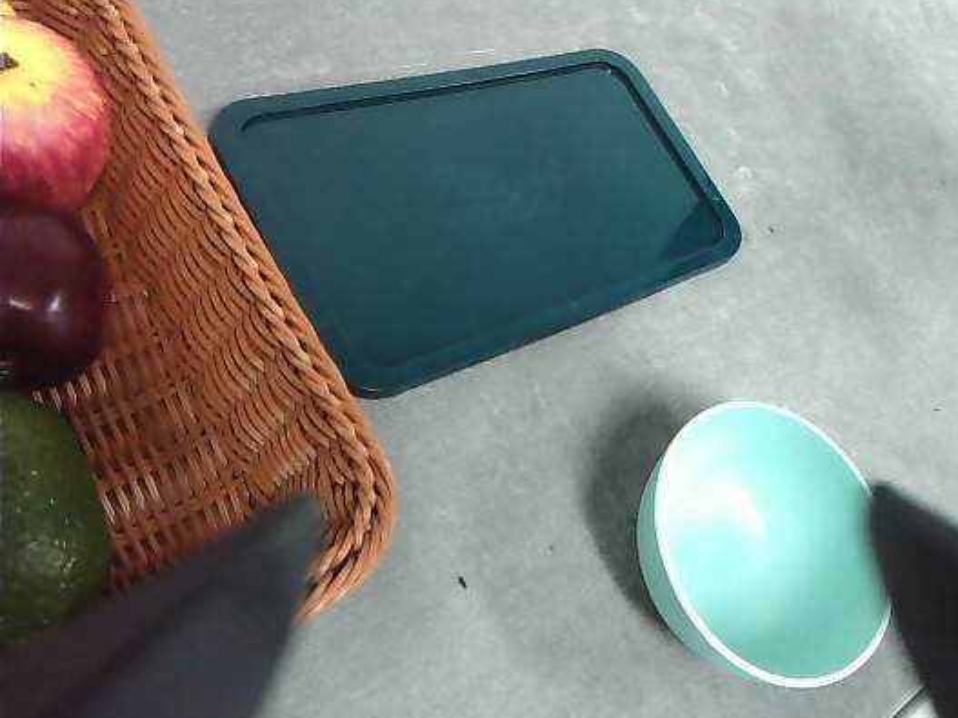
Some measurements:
left or right for the avocado
Answer: Left.
left or right for the wicker basket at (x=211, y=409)
Answer: Left.
left or right for the red apple at (x=55, y=291)
Answer: Left.
Would moving the gripper 2 inches in its pointing direction leave it still before the avocado? Answer yes or no.
Answer: Yes.
How far to go forward till I'm level with the wicker basket?
Answer: 7.0 inches in the pointing direction.
Robot, how far forward along the gripper's pointing direction is the red apple at (x=55, y=291) from your fingertips?
Answer: The red apple at (x=55, y=291) is 5.9 inches ahead.
